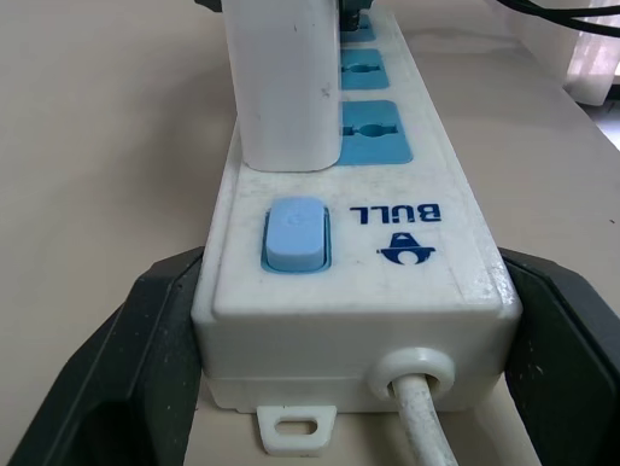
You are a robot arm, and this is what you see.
Distance from the white charger to the blue switch, in centimetres? A rough figure will do.

Looks like 4 cm.

Am I right that the blue switch is wider than 3 cm? Write 1 for yes and 0 for no.

0

